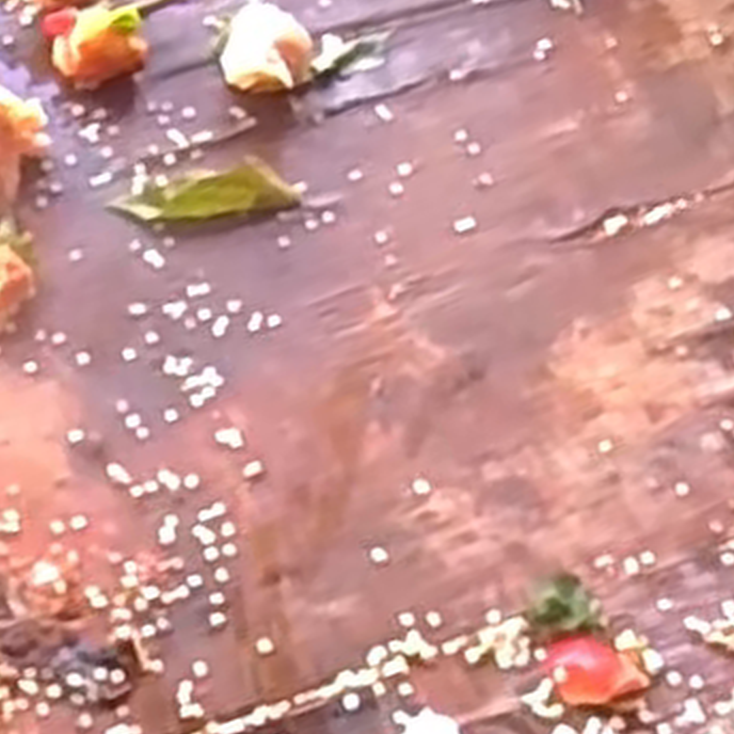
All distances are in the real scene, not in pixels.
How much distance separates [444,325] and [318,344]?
5.0cm

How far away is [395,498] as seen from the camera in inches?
21.66

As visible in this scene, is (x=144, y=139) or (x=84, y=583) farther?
(x=144, y=139)

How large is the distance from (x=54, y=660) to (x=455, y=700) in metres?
0.133

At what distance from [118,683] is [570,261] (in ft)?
0.813

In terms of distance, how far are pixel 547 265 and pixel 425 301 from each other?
53 mm

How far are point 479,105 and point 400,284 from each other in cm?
10.5

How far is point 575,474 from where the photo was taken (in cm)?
56.3

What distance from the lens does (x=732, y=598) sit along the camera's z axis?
0.544m

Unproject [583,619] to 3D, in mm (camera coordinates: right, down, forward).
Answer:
(73, 85, 531)

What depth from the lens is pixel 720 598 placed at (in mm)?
544

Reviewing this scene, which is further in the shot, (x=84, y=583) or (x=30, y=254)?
(x=30, y=254)

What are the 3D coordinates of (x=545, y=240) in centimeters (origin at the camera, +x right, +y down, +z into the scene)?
(7.1, -5.1, 62.1)

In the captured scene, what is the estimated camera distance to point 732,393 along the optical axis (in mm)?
590

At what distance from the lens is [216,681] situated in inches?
19.95

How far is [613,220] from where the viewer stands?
2.068 feet

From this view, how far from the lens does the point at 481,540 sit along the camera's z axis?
545mm

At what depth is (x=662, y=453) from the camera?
57.4 cm

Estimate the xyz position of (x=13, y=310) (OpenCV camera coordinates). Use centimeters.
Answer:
(-13.4, -2.1, 56.9)

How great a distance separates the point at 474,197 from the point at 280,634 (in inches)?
8.15
